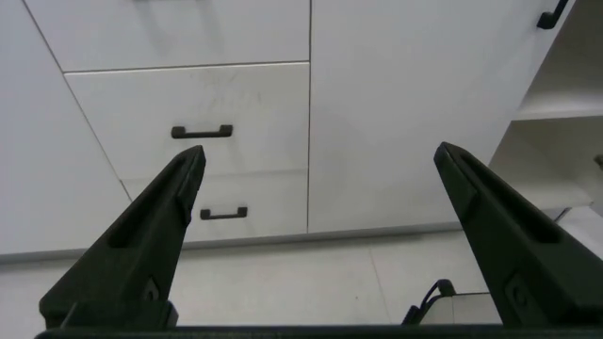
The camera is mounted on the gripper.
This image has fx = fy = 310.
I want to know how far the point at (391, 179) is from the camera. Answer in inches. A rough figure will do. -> 26 inches
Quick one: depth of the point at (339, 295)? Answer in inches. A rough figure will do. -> 29 inches
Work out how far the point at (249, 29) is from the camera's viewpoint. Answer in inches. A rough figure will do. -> 17 inches
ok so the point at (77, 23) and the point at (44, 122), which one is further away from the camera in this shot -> the point at (44, 122)
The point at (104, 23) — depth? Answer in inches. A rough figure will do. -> 17 inches
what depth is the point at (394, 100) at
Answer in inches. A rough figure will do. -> 21 inches
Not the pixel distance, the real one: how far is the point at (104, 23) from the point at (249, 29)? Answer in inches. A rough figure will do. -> 8 inches
